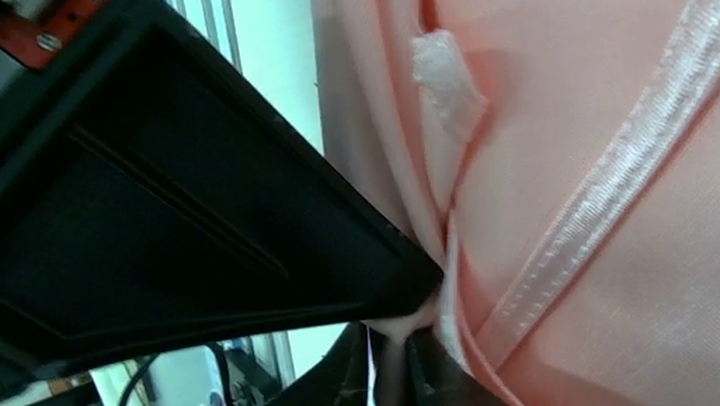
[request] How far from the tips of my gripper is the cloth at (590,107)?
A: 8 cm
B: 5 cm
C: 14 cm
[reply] A
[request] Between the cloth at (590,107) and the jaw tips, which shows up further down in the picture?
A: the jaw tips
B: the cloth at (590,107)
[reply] A
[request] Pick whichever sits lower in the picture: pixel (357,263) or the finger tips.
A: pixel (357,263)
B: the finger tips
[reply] B
